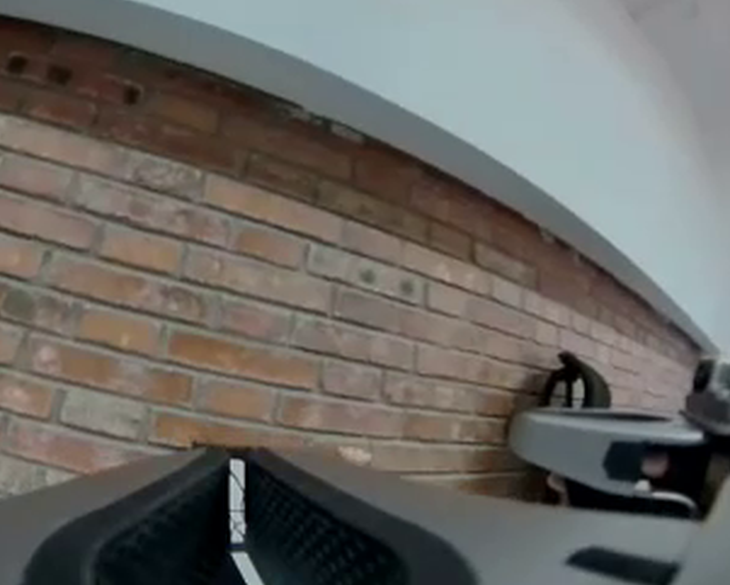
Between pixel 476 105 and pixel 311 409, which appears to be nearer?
pixel 311 409

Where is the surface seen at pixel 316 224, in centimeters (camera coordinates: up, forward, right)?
(10.9, 58.1, -7.4)

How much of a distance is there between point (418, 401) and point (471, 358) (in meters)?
0.156

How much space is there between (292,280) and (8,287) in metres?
0.408

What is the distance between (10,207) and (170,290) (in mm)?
256

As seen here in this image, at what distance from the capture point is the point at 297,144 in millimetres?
572

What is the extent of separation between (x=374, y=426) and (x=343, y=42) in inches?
23.73

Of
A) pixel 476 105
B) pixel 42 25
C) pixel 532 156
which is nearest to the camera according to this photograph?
pixel 42 25

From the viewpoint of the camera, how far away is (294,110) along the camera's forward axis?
0.575m

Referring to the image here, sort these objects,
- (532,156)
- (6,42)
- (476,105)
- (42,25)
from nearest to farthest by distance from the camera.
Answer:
(6,42) → (42,25) → (476,105) → (532,156)

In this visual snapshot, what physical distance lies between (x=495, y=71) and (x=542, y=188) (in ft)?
0.795

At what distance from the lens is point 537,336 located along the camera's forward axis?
899 mm

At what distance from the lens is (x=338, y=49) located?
0.468 m

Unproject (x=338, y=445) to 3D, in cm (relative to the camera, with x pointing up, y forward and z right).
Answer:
(-24.5, 58.0, -3.3)

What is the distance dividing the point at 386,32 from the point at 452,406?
0.666 m

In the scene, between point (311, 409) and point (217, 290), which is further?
point (311, 409)

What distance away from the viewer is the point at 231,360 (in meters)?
0.488

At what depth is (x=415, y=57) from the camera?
557 mm

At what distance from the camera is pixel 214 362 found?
1.553 ft

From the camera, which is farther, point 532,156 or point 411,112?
point 532,156

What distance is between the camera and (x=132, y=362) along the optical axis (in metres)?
0.408

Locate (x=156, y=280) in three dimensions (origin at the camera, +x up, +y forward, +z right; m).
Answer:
(0.014, 0.433, -0.275)

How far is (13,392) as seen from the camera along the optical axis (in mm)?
312
